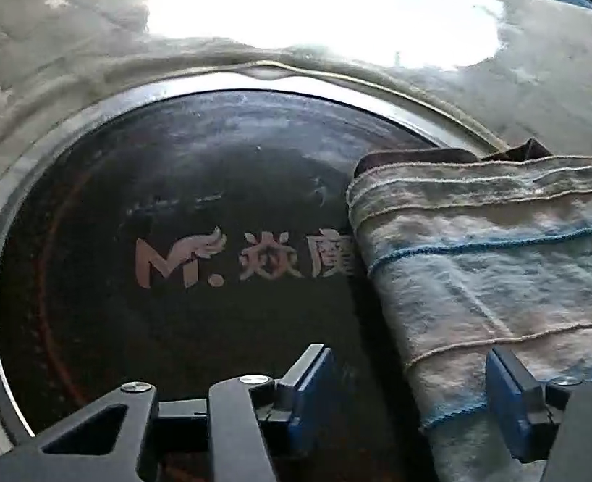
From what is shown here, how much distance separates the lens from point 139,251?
0.203m

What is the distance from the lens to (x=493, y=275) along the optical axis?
191 millimetres

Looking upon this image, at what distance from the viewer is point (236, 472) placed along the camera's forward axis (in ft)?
0.245

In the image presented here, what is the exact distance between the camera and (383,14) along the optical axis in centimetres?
37.3

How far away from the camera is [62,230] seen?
204 millimetres

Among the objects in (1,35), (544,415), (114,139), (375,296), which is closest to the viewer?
(544,415)

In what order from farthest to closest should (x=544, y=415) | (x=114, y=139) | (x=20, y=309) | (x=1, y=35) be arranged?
1. (x=1, y=35)
2. (x=114, y=139)
3. (x=20, y=309)
4. (x=544, y=415)

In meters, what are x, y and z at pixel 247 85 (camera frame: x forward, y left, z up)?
(0.284, 0.028, 0.083)

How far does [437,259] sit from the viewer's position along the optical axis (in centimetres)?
19.3

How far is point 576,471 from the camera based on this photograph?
0.065 metres

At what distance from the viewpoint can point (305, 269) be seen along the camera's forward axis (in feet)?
0.684

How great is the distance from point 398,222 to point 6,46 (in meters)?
0.261

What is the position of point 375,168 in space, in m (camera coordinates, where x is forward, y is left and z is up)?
(0.225, -0.033, 0.031)

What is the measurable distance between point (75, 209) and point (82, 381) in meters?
0.078

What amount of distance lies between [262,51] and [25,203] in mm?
168

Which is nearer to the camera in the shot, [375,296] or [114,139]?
[375,296]

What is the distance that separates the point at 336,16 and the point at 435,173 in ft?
0.633

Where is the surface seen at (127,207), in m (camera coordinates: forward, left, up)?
(0.217, 0.071, 0.013)

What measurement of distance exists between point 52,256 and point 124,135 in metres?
0.075

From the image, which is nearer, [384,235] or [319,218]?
[384,235]

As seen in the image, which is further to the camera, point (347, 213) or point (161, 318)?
point (347, 213)

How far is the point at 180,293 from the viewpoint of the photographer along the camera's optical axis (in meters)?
0.193

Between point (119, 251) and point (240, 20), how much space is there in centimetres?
20.0
